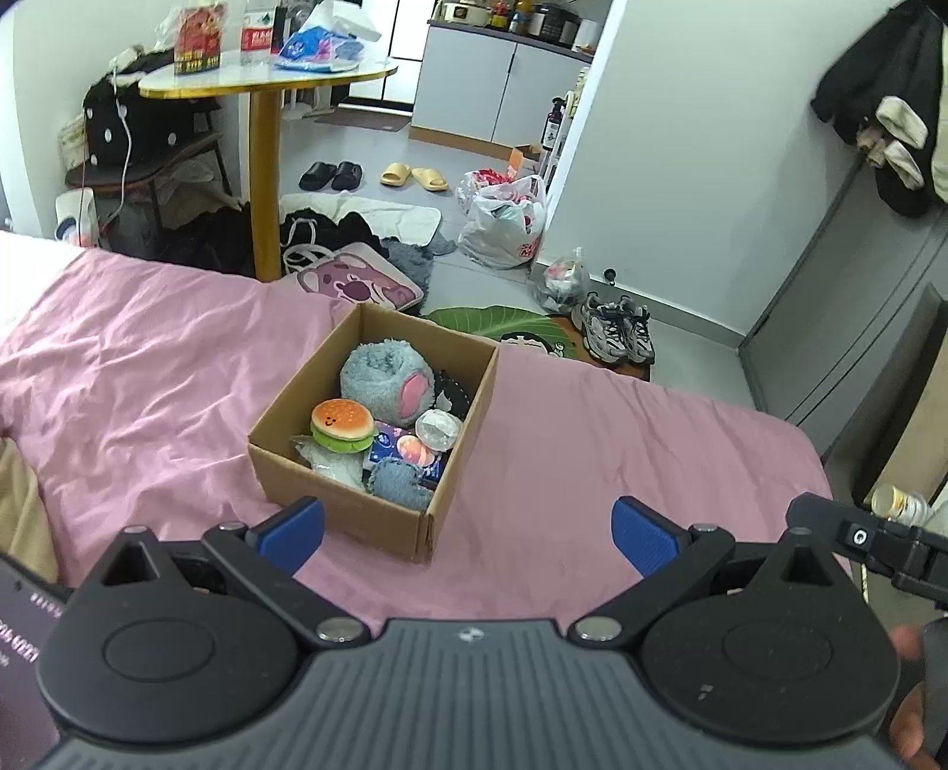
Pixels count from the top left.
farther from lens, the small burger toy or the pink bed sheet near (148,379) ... the pink bed sheet
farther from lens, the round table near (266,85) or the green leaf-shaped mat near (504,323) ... the green leaf-shaped mat
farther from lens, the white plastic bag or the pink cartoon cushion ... the white plastic bag
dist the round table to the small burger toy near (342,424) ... 56.3 cm
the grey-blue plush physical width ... 9.3 cm
